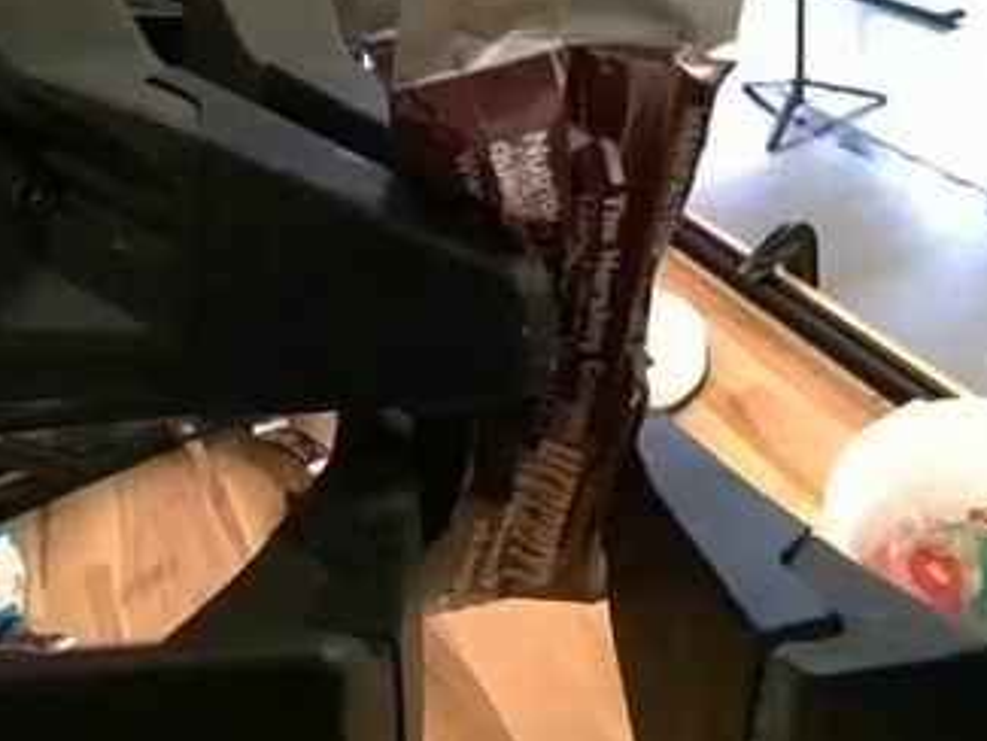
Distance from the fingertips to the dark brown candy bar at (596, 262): 3.1 centimetres.
